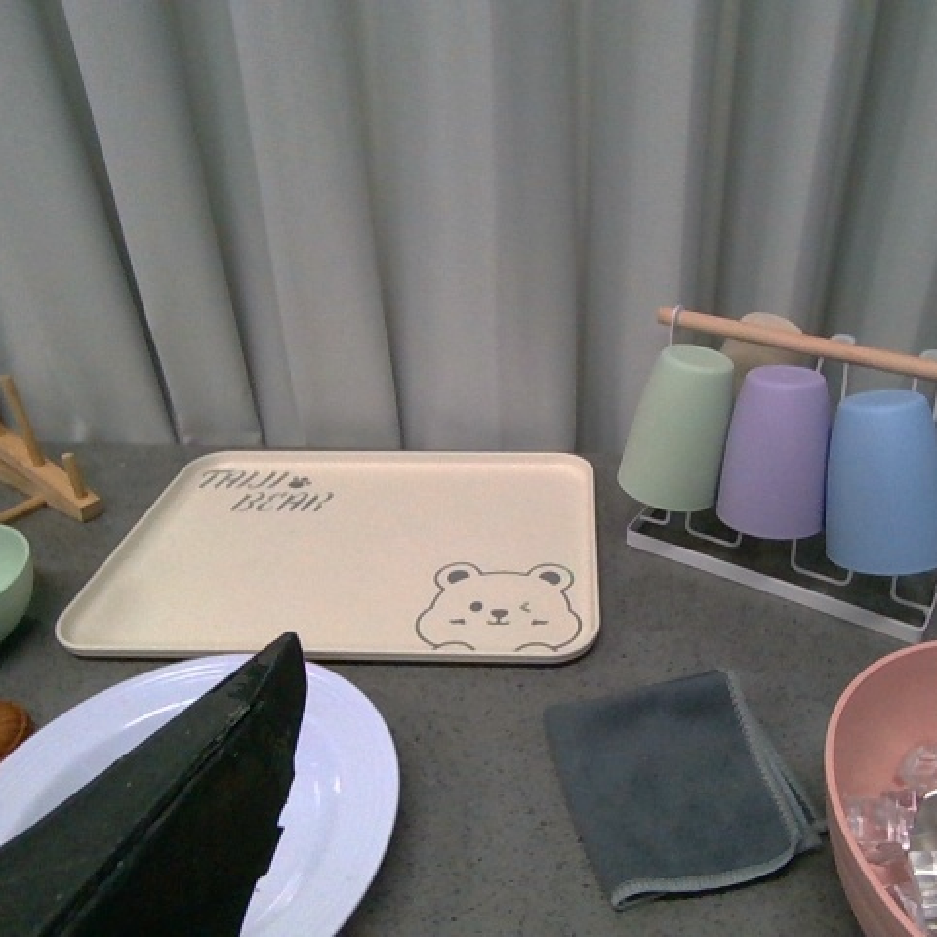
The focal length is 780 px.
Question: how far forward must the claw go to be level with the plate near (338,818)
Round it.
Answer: 18cm.

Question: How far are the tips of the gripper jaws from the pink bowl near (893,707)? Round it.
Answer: 35cm.

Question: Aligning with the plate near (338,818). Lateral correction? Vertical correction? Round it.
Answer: 11cm to the left, 28cm down.

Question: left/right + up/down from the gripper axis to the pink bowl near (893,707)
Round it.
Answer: 17cm to the right, 23cm down.

